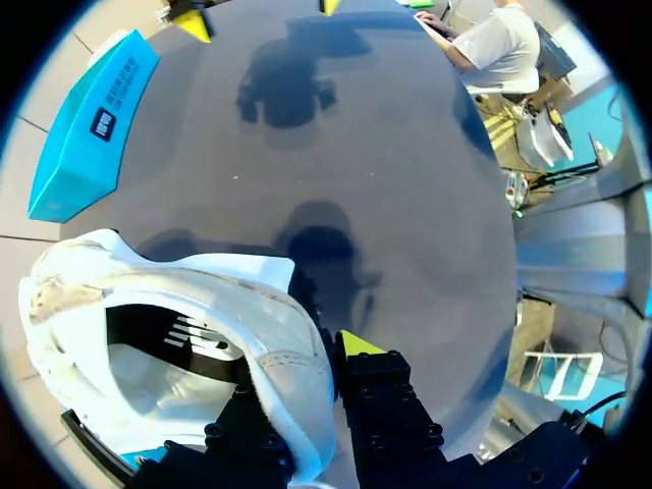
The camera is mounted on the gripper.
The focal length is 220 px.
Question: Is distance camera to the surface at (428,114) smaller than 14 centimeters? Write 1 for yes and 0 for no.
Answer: 0

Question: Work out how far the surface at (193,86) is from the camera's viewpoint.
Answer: Approx. 23.6 centimeters.

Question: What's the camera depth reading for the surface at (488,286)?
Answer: Approx. 24.2 centimeters.

